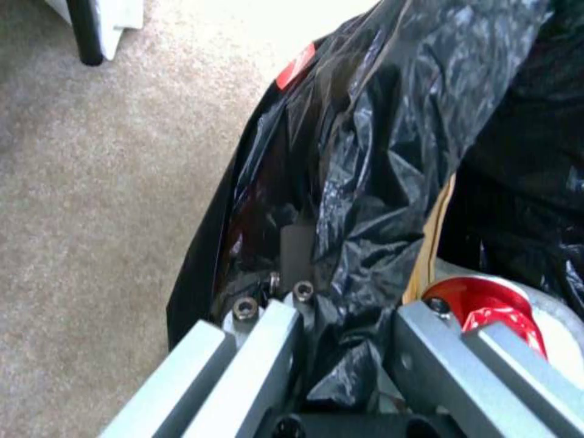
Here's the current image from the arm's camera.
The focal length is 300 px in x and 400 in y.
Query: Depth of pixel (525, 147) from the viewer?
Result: approx. 167 mm
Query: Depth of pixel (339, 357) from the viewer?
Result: approx. 87 mm
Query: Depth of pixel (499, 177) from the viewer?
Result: approx. 186 mm
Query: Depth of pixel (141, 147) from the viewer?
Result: approx. 378 mm
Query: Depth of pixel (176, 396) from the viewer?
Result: approx. 69 mm
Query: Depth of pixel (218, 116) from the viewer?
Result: approx. 437 mm
